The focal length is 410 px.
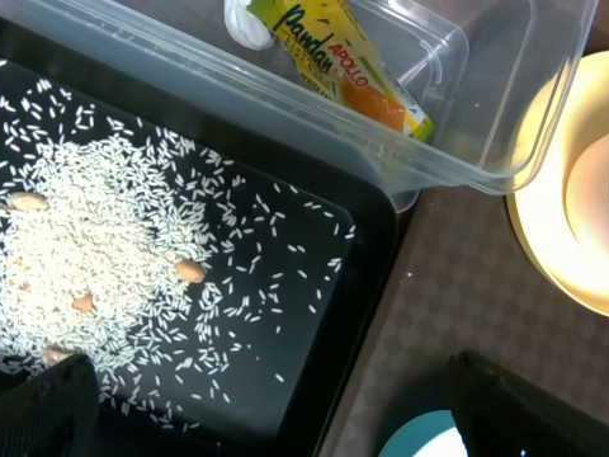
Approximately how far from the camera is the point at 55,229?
0.751 ft

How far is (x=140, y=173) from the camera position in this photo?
0.242 metres

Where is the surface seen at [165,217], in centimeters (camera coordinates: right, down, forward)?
(-8.5, -0.7, 24.4)

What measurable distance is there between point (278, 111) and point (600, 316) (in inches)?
11.27

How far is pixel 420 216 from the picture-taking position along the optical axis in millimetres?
284

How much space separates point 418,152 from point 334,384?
148mm

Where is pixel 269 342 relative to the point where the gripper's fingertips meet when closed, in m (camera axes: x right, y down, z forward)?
(-0.013, 0.037, 0.161)

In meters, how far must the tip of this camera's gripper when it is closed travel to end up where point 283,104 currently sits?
0.111

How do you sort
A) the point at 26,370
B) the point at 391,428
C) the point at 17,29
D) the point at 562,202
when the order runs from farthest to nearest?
the point at 562,202
the point at 391,428
the point at 26,370
the point at 17,29

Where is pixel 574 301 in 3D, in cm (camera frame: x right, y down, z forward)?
(19.2, 5.2, 31.0)

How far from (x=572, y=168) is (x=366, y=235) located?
0.538 feet

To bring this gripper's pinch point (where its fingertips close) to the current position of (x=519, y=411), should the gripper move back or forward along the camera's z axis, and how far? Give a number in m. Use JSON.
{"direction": "back", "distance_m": 0.021}

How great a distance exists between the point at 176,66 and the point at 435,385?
0.817 feet

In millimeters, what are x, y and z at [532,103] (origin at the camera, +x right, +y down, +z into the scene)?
(105, -58, 199)

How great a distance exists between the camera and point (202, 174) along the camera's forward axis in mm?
251

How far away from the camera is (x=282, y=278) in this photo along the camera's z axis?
0.260m

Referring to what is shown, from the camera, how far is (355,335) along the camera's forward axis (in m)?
0.250

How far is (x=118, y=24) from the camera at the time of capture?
151mm

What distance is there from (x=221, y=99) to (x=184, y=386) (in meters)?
0.167

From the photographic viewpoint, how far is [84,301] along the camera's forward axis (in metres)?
0.231

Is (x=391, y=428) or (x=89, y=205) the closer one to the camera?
(x=89, y=205)

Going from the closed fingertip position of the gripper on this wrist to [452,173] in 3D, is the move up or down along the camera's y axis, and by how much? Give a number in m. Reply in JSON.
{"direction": "up", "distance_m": 0.057}

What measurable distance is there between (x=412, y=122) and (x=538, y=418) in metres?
0.229

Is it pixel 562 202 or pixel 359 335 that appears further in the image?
pixel 562 202

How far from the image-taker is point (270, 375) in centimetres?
25.5

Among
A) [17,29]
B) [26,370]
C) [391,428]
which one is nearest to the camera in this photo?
[17,29]

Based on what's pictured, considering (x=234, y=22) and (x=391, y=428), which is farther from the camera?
(x=391, y=428)
